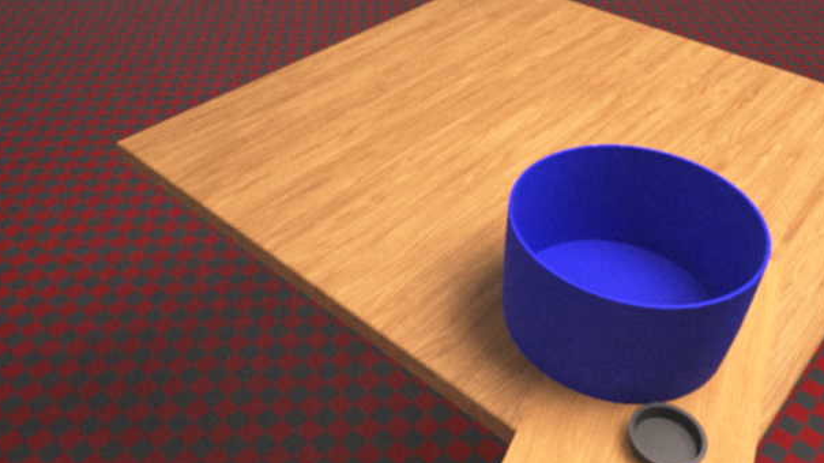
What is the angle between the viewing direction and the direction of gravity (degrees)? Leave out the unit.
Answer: 49
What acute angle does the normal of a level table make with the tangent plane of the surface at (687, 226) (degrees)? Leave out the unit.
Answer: 2
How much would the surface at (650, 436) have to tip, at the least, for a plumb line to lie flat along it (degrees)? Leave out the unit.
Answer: 90
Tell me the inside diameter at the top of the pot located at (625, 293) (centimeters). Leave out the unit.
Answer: 24.3
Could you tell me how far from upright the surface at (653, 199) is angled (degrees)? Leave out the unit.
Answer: 2
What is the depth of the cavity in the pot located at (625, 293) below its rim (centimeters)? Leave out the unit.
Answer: 13.5
